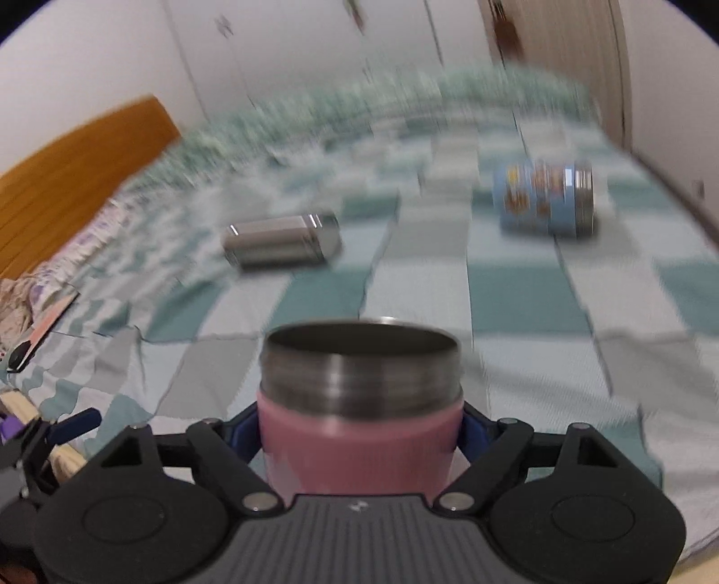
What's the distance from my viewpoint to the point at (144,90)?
1443 millimeters.
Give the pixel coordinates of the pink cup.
(359,444)
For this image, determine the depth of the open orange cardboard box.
No open orange cardboard box visible.
